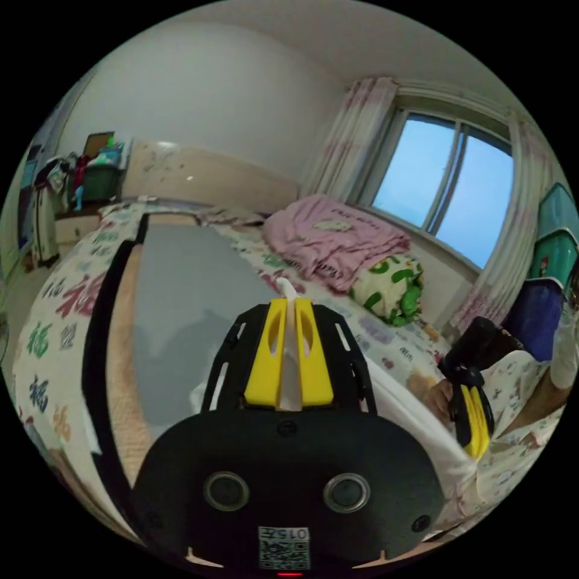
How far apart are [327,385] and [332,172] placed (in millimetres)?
1979

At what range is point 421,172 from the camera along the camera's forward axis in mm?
1090

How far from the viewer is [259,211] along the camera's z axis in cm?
188.0

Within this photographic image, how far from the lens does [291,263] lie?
2.962 ft

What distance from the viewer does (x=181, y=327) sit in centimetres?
32.6

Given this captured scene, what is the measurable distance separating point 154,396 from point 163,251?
0.587 m

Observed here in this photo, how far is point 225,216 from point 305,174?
1.360m

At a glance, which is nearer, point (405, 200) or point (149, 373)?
point (149, 373)

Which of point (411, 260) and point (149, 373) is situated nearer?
point (149, 373)

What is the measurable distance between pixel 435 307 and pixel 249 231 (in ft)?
5.182

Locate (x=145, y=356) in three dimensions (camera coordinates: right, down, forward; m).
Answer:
(-0.273, 0.114, 0.233)

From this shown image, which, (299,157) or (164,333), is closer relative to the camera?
(164,333)

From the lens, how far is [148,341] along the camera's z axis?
0.261 m

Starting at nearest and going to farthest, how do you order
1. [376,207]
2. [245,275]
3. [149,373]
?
[149,373]
[245,275]
[376,207]

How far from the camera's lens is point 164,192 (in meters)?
1.148

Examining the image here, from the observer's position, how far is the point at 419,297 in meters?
1.017

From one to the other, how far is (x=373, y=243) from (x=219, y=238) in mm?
882

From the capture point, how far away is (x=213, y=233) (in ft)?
3.050

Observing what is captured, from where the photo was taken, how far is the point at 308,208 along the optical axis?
1.137m

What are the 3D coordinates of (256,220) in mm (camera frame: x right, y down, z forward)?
(-304, -643, 1360)

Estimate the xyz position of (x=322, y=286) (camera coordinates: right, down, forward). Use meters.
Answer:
(0.153, -0.042, 0.829)

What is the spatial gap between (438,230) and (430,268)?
408 millimetres

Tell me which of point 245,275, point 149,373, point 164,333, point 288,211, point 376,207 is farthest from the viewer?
point 376,207
